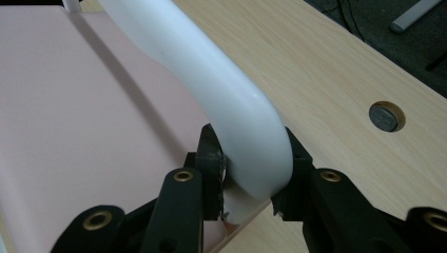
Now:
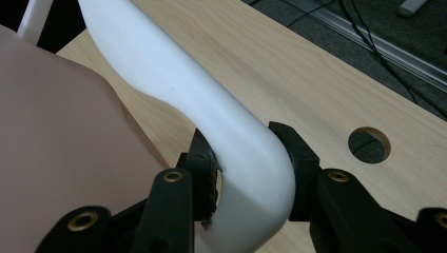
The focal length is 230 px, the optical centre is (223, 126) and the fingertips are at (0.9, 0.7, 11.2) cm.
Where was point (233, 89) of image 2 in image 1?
[264, 56]
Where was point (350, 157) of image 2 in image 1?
[370, 125]
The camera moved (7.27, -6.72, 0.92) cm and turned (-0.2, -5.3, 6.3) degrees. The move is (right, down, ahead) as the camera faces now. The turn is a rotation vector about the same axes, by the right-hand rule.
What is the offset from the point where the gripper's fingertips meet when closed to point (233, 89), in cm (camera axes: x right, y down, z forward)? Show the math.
In image 1: (264, 56)
Lens distortion: small
Corrected for the turn = (264, 56) rotated by (0.2, 5.3, -6.3) degrees = (278, 48)
Shift in x = 278 − 233 = 45 px
Pixels from centre = 278 − 223 = 55 px
Depth = (focal length × move right − pixels from centre × move ahead) / shift = (230 × 7.27 − 55 × 0.92) / 45 = (1672.1 − 50.6) / 45 = 1621.5 / 45 = 36.0 cm
Right of the camera = (x − centre x) × depth / focal length = (233 − 223) × 36.0 / 230 = 1.6 cm
Down from the camera = (y − centre y) × depth / focal length = (89 − 126) × 36.0 / 230 = -5.8 cm
Offset = (right, down, depth) − fingertips = (1.6, -5.8, 36.0) − (0.9, 0.7, 11.2) = (0.7, -6.5, 24.8) cm
Would closing now pinch that exact spot? no
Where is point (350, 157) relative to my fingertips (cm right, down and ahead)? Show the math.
In image 1: (370, 125)
Lens distortion: small
Corrected for the turn = (370, 125) rotated by (0.2, 5.3, -6.3) degrees = (401, 106)
Shift in x = 401 − 350 = 51 px
Pixels from centre = 401 − 223 = 178 px
Depth = (focal length × move right − pixels from centre × move ahead) / shift = (230 × 7.27 − 178 × 0.92) / 51 = (1672.1 − 163.76) / 51 = 1508.34 / 51 = 29.6 cm
Right of the camera ≈ 16.5 cm
Down from the camera ≈ 4.1 cm
Offset = (right, down, depth) − fingertips = (16.5, 4.1, 29.6) − (0.9, 0.7, 11.2) = (15.6, 3.4, 18.4) cm
Would closing now pinch that exact spot? no
